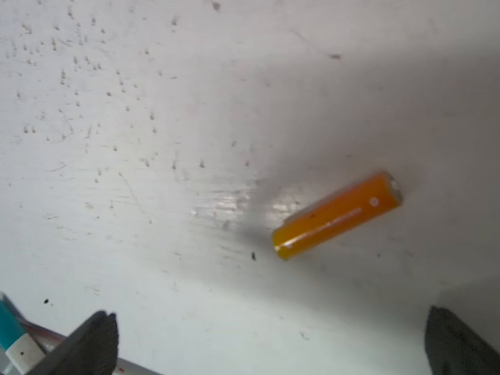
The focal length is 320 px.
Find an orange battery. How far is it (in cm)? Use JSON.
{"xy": [364, 201], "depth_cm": 9.3}
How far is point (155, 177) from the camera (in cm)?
13.5
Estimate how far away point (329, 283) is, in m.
0.11
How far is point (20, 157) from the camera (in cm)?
17.2
